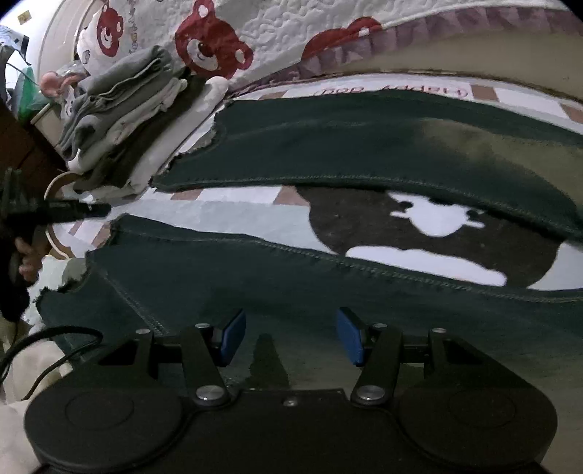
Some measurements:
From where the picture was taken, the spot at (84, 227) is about 0.529 m away.
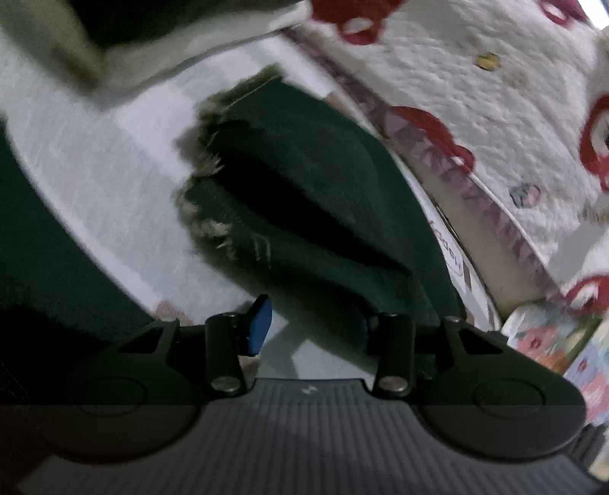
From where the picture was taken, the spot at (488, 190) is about 0.476 m away.
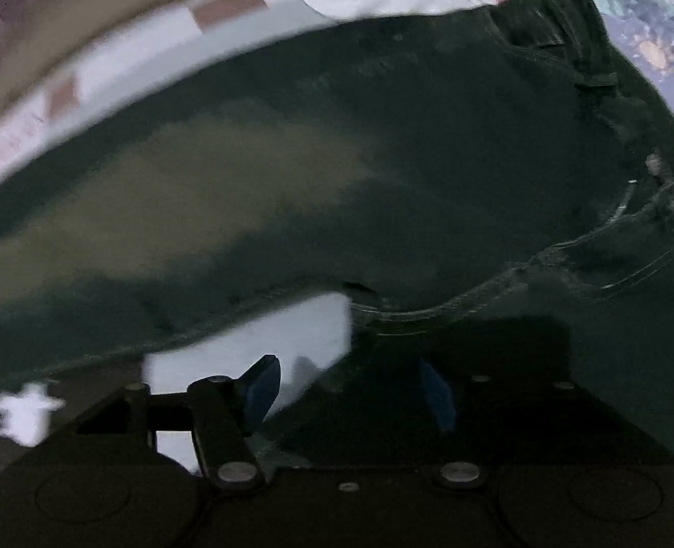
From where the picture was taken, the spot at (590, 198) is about 0.178 m away.
